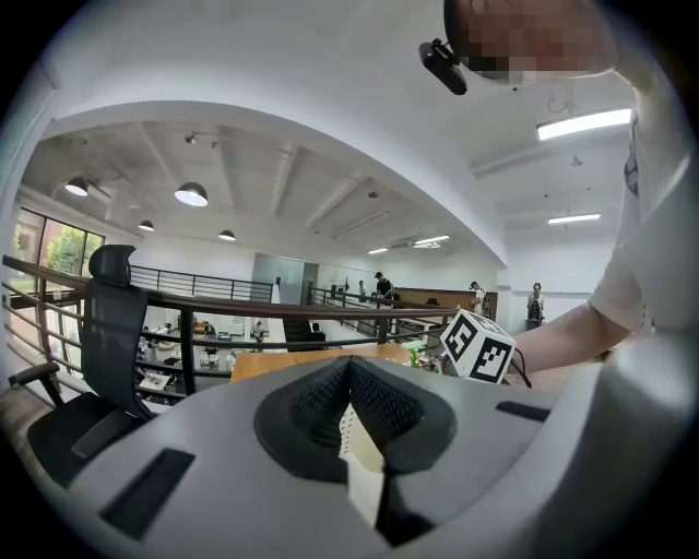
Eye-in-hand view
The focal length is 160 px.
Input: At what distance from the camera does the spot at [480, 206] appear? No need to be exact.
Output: About 2.4 metres from the camera.
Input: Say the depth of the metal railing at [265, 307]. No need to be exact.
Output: The depth is 0.8 metres.
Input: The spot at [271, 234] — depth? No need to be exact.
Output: I'd say 5.8 metres.
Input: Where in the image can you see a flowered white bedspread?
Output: I'd need a view that shows the flowered white bedspread, and this one doesn't.
